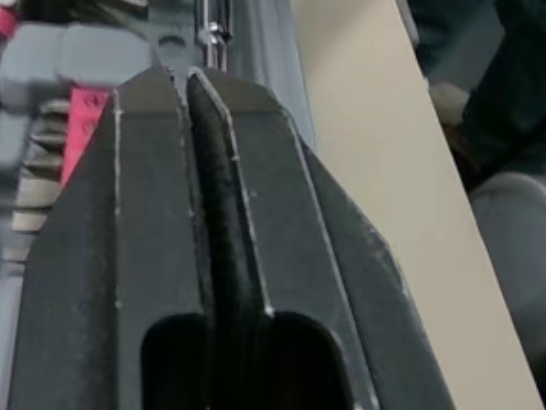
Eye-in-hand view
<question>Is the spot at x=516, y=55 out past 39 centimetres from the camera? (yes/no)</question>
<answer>Yes</answer>
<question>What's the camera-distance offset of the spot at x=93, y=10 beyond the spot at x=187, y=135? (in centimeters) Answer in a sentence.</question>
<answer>It's 10.9 centimetres deeper.</answer>
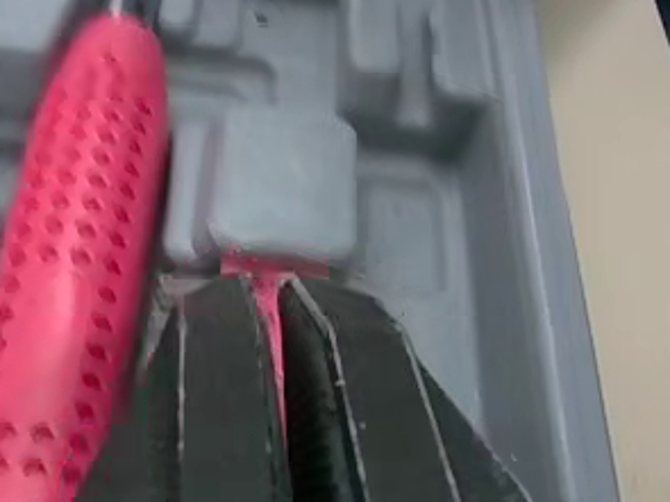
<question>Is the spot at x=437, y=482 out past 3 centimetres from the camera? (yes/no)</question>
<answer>Yes</answer>
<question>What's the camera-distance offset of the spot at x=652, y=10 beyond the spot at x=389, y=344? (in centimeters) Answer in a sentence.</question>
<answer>It's 15.9 centimetres deeper.</answer>
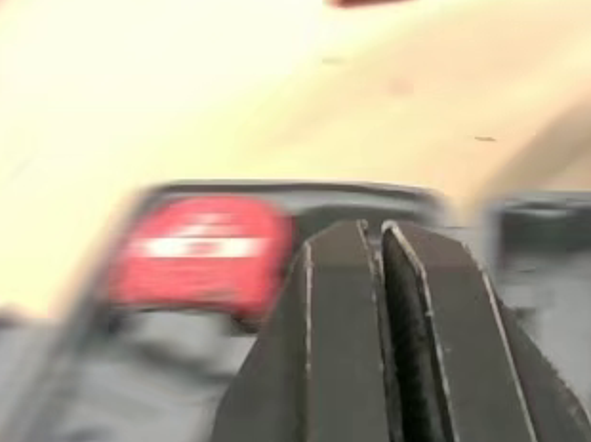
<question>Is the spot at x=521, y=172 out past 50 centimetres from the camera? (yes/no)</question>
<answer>No</answer>
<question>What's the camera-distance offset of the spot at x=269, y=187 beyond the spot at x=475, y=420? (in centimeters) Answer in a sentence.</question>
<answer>It's 21.8 centimetres deeper.</answer>
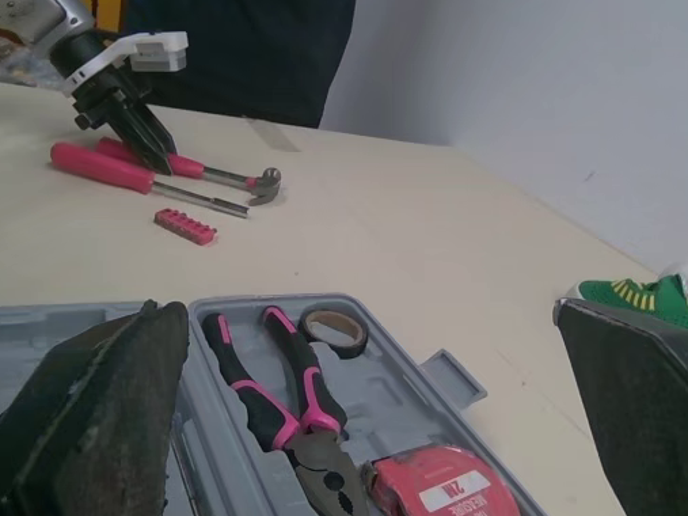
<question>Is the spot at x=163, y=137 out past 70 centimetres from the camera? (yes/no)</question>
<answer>No</answer>
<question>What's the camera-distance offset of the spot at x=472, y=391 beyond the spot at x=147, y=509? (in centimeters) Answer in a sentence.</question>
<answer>It's 22.0 centimetres deeper.</answer>
